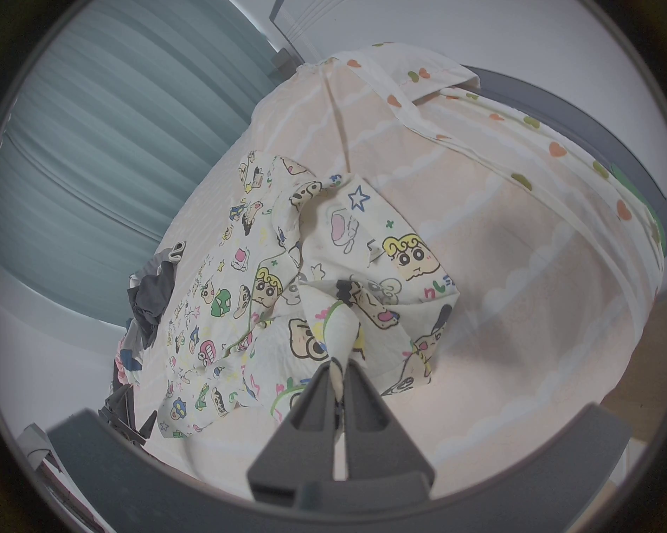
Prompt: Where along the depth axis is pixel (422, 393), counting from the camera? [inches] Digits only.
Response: 4.3

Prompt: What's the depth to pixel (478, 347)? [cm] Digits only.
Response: 10.2

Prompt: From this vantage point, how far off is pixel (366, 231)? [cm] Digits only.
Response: 16.7

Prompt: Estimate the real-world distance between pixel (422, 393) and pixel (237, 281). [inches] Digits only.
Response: 10.7

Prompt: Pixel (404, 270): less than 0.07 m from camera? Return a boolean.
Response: False

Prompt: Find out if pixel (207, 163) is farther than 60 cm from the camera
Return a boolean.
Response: True

